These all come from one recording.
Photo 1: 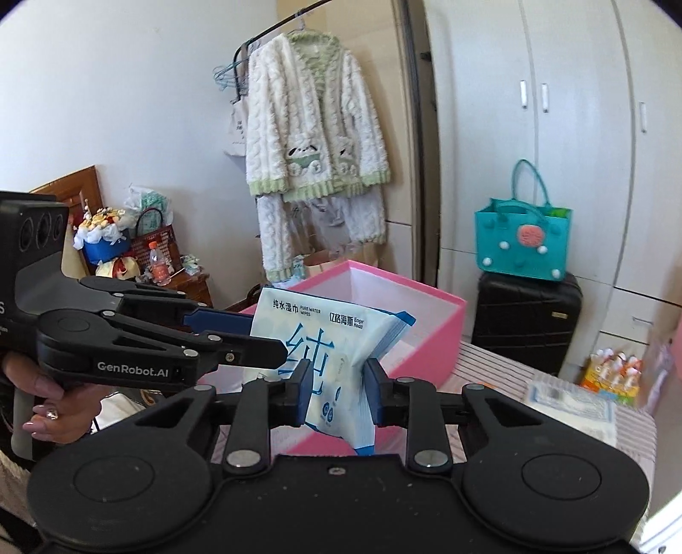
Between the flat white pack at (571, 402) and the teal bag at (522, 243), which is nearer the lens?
the flat white pack
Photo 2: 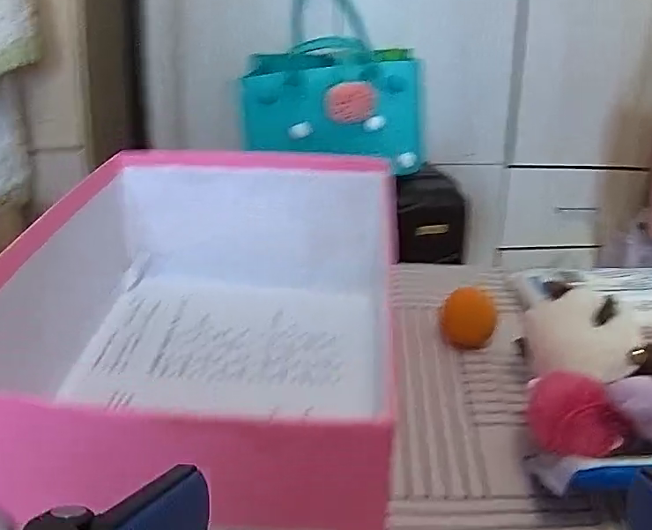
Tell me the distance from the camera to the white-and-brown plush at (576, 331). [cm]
approx. 35.3 centimeters
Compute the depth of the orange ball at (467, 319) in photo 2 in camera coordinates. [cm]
approx. 43.2 centimeters
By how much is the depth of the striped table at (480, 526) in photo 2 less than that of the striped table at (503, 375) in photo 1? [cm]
9.1 centimeters
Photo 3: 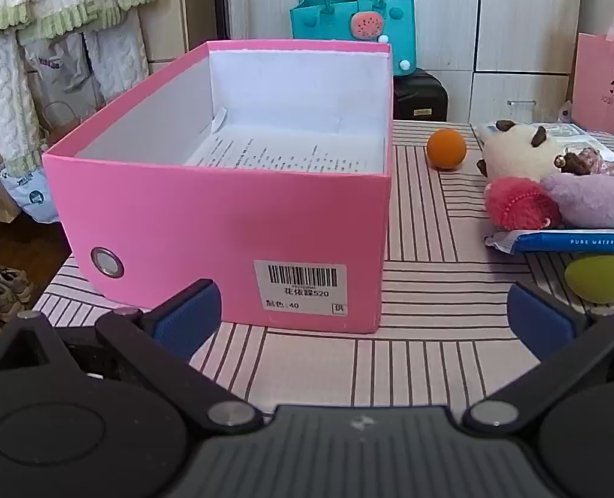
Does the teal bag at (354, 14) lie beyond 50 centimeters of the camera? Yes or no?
yes
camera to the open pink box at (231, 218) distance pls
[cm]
approx. 22.4 centimeters
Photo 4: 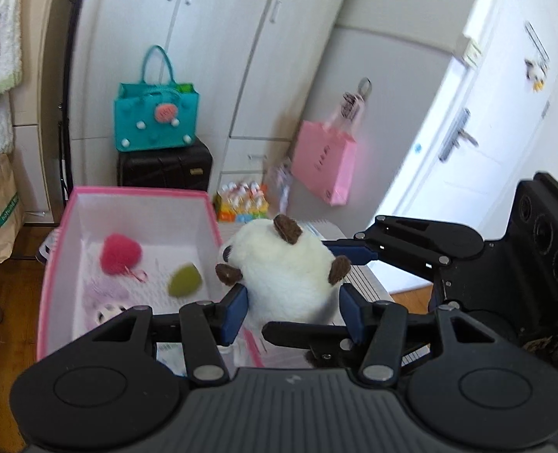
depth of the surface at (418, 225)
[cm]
approx. 20.3 centimeters
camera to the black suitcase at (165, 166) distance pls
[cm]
approx. 94.5 centimeters
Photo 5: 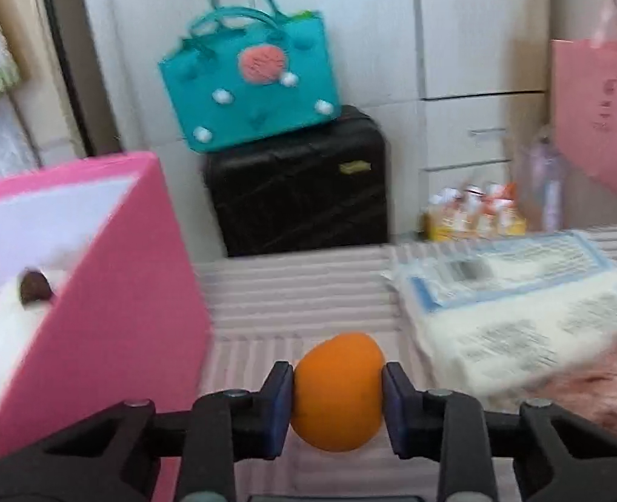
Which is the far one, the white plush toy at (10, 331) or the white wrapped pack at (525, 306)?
the white wrapped pack
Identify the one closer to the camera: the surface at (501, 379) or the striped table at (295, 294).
the surface at (501, 379)
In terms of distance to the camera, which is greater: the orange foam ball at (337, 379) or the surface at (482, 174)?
the surface at (482, 174)
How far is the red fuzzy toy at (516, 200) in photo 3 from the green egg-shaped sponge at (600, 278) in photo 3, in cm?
approx. 8.0 centimeters
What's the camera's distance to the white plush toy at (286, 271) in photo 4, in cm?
approx. 14.8 centimeters
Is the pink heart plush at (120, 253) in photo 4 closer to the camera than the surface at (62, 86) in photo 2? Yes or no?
yes
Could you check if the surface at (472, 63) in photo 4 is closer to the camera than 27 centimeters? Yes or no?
no
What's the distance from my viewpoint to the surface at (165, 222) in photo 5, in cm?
approx. 20.2 centimeters
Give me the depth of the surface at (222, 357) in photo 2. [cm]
approx. 42.6 centimeters
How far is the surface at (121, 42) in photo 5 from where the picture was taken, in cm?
approx. 84.1 centimeters
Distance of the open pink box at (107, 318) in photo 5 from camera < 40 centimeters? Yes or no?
yes
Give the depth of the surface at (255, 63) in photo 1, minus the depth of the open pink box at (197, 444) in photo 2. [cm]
63.2 centimeters
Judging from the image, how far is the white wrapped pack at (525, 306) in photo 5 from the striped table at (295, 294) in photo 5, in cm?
approx. 13.5 centimeters
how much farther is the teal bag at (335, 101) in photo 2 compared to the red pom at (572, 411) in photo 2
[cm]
approx. 72.7 centimeters
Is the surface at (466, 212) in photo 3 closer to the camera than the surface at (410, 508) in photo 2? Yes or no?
no
